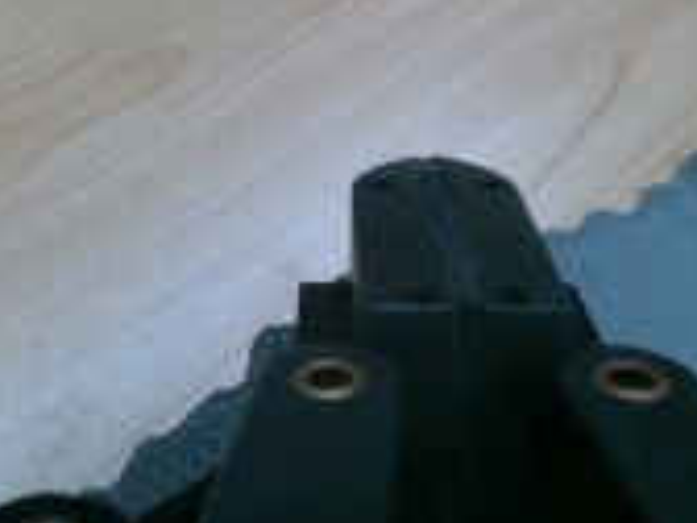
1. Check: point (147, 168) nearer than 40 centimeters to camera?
yes
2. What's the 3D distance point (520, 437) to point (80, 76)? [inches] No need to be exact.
approx. 6 inches
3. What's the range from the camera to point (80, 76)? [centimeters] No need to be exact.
approx. 19 centimeters
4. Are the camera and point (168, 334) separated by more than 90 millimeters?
yes
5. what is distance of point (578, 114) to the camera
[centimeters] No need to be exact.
approx. 20 centimeters
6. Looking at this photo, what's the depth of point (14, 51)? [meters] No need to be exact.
approx. 0.19 meters
